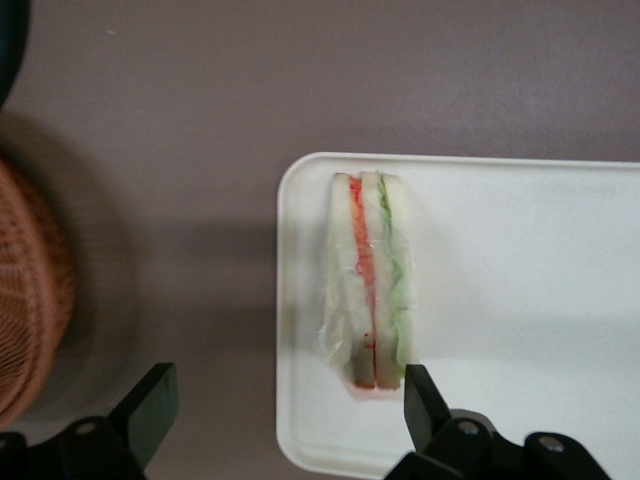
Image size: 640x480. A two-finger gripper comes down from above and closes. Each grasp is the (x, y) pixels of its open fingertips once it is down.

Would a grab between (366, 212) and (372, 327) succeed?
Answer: No

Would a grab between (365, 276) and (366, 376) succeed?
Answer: No

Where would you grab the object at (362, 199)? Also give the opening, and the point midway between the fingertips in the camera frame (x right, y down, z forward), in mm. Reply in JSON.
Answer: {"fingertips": [[311, 268], [430, 275]], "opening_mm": 83, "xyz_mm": [33, 19, 272]}

